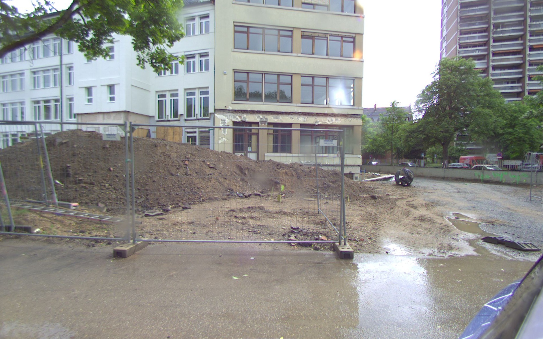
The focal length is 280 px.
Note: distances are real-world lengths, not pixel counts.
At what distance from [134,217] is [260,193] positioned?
4998mm

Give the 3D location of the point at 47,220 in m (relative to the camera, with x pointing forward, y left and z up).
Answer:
(5.85, 4.58, -1.09)

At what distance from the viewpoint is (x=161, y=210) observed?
830 cm

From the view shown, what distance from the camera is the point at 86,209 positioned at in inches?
274

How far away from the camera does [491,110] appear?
2720cm

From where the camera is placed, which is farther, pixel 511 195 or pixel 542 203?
pixel 511 195

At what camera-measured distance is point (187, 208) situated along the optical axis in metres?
8.12

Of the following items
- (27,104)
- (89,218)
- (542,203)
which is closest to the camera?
(89,218)

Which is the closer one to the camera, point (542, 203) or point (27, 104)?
point (542, 203)

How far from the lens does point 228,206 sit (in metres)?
8.53

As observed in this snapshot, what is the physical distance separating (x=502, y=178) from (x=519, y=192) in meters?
8.85

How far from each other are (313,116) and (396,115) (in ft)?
73.2

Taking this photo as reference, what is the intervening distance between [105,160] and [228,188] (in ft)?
14.6

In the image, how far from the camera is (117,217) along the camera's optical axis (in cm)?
683

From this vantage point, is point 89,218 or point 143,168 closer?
point 89,218

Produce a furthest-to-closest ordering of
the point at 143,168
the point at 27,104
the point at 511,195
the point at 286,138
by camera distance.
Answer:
the point at 27,104
the point at 286,138
the point at 511,195
the point at 143,168

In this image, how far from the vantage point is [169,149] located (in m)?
11.1

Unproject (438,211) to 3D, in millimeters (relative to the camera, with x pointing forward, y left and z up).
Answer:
(9037, -5484, -1410)

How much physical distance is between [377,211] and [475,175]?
21.2 m

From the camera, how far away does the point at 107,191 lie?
8.63 metres

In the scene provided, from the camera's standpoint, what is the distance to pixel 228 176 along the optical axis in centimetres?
1196

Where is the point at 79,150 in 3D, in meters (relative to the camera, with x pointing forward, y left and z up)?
(10.09, 6.76, 0.54)

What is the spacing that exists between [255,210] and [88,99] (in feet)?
101
